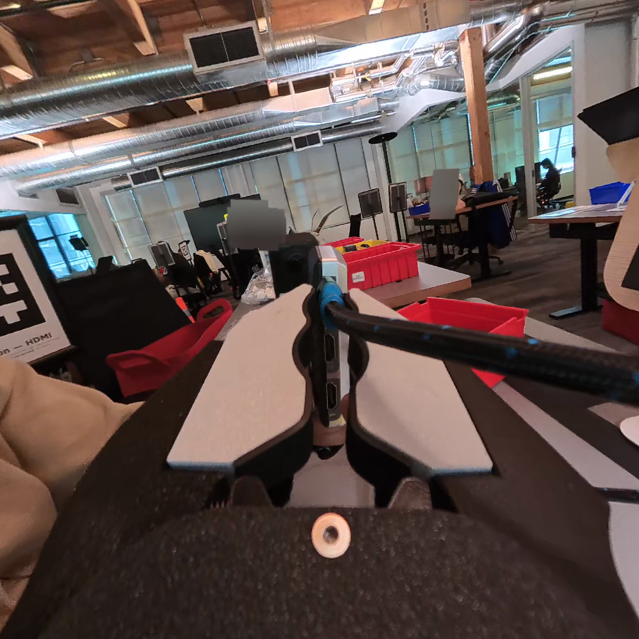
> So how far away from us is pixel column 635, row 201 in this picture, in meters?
Maybe 0.344 meters.
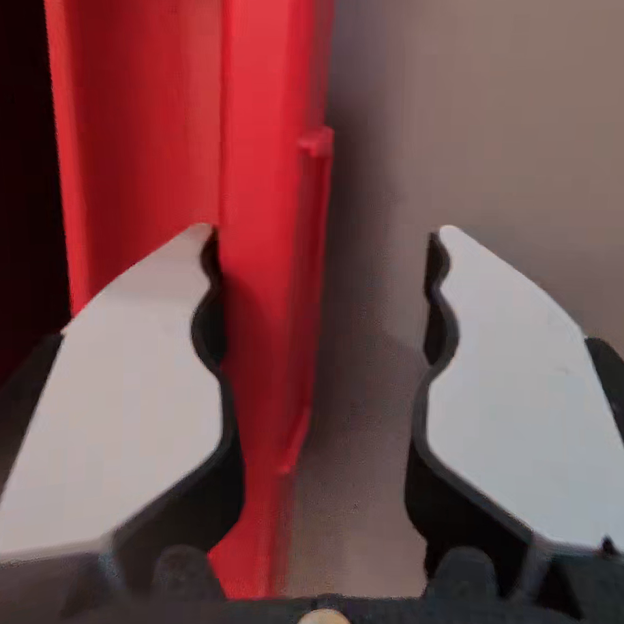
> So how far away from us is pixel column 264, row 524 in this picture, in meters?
Maybe 0.140 meters.
